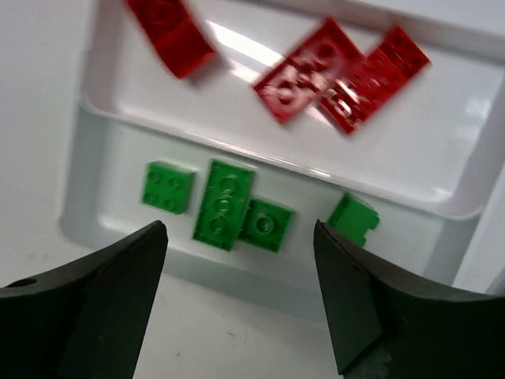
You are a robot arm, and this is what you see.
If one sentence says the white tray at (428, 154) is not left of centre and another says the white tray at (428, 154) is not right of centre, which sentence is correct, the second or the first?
the first
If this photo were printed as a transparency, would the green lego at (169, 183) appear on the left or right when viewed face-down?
right
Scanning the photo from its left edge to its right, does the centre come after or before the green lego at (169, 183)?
after
